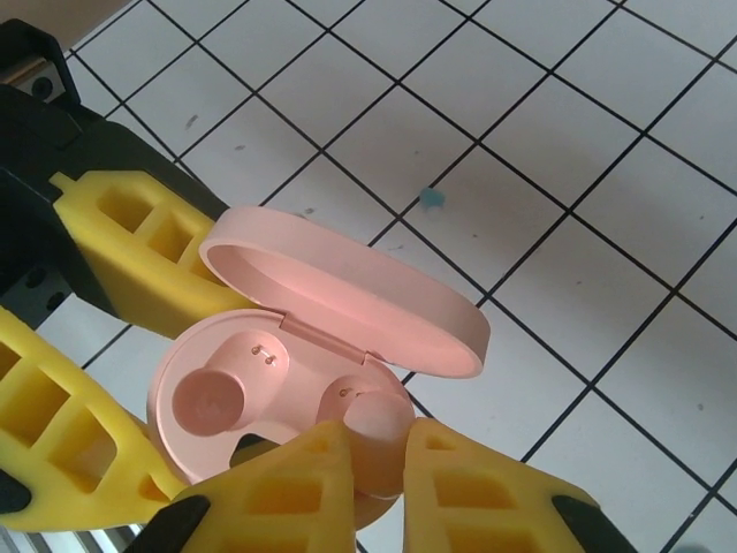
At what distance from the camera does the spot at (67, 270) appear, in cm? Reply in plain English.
From where the picture was taken, the spot at (67, 270) is about 11.8 cm away.
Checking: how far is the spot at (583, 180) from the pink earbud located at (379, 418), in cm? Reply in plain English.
The distance of the spot at (583, 180) from the pink earbud located at (379, 418) is about 36.2 cm.
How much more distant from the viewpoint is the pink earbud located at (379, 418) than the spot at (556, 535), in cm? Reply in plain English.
Measured from the camera, the pink earbud located at (379, 418) sits behind the spot at (556, 535) by 3.4 cm.
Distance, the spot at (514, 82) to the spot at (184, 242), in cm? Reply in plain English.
The straight-line distance between the spot at (514, 82) and the spot at (184, 242) is 39.6 cm.
